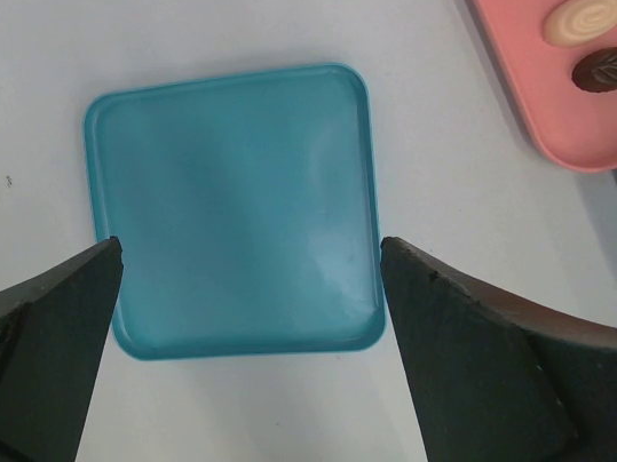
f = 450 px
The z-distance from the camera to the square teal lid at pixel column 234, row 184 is 29.4 cm.
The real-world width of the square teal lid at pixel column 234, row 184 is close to 18.8 cm.
